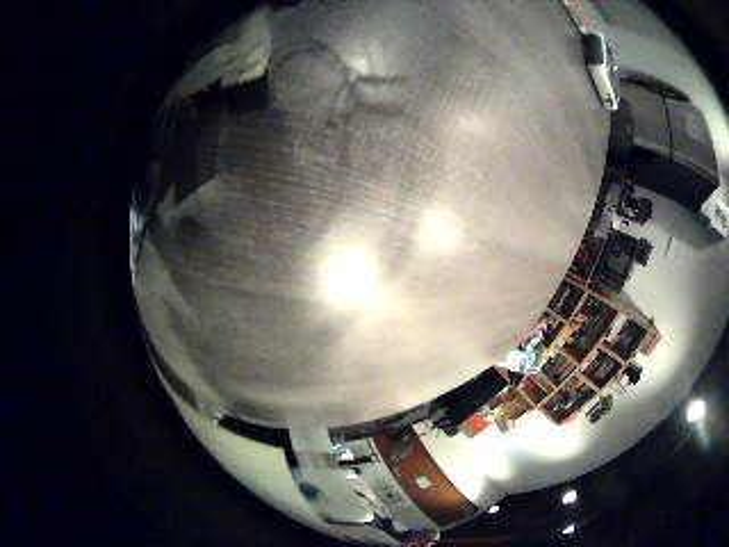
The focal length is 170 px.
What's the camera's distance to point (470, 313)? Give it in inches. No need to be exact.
7 inches
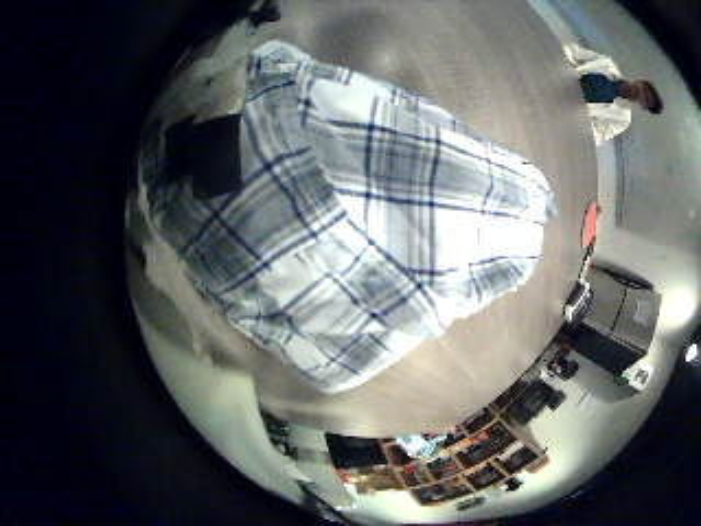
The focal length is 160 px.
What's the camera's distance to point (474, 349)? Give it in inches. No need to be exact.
9 inches
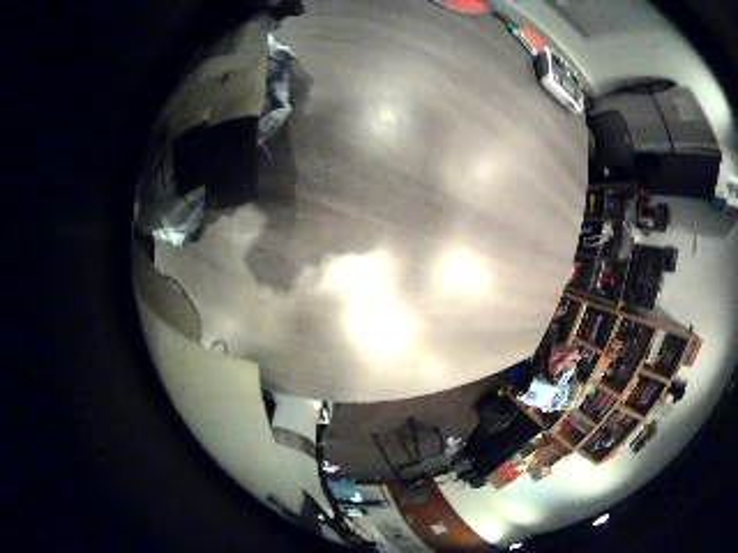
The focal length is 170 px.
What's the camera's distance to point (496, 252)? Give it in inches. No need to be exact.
11 inches
